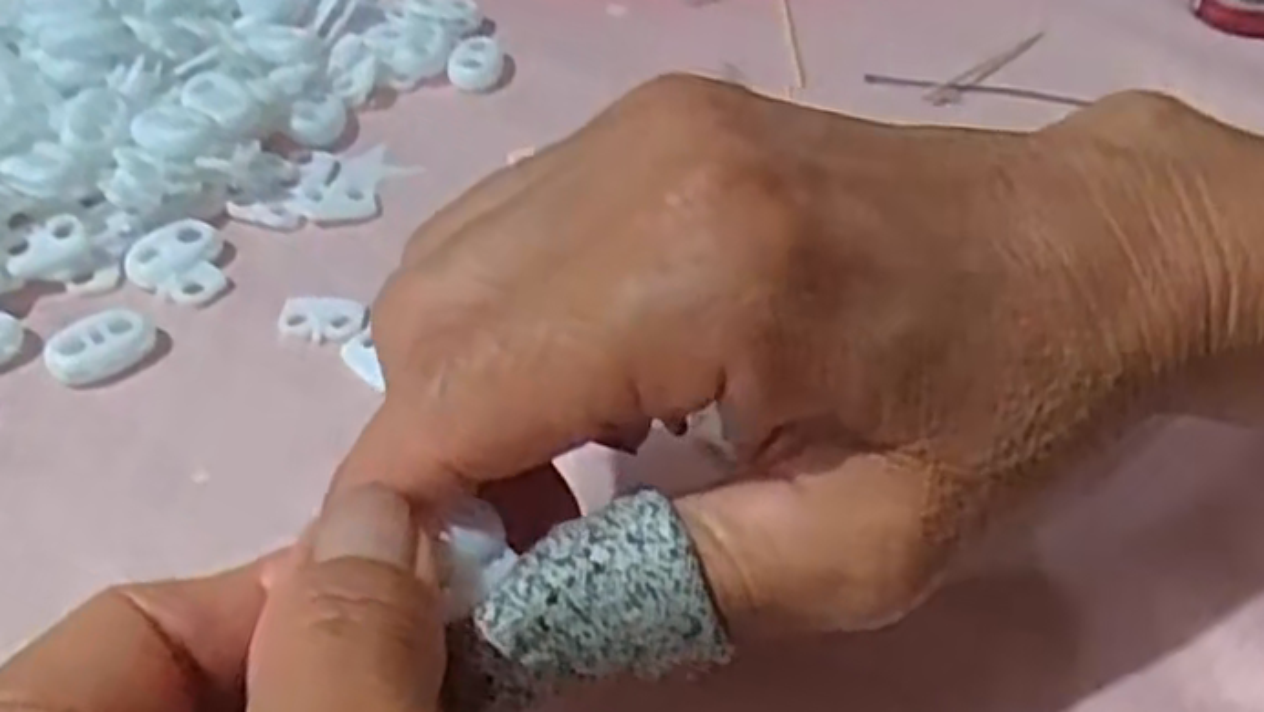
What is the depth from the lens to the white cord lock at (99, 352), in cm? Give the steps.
Edge pixels: (46, 368), (154, 325)
Real size across the line of sight ≈ 2.5 cm
Apparent size = √((154 - 46)² + (368 - 325)²) = 116 px
Focal length ≈ 1250 px
Distance from the camera = focal length × real size / apparent size = 1250 × 2.5 / 116 = 26.9 cm
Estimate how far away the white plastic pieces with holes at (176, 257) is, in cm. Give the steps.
Edge pixels: (126, 276), (226, 276)
Real size across the line of sight ≈ 2.3 cm
Apparent size = 226 - 126 = 100 px
Distance from the camera = focal length × real size / apparent size = 1250 × 2.3 / 100 = 28.8 cm
